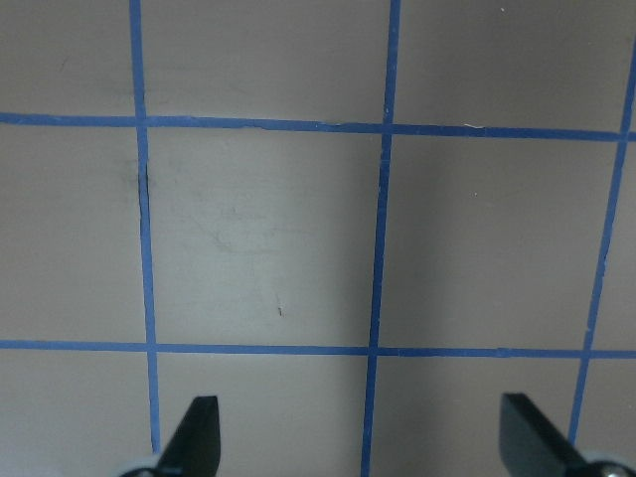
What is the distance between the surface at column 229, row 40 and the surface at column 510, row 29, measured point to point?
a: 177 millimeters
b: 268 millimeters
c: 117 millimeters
b
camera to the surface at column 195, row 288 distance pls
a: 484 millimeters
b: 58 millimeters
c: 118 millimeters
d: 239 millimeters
a
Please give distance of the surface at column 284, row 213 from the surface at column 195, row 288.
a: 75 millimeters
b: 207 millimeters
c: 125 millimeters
c
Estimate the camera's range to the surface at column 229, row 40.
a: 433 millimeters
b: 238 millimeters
a
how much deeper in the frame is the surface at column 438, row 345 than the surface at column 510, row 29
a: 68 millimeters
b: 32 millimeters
a
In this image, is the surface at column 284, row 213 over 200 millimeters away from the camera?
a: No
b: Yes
b
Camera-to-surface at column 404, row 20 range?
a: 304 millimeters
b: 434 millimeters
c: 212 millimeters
b
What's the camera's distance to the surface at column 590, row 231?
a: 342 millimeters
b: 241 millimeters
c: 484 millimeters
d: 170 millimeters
c
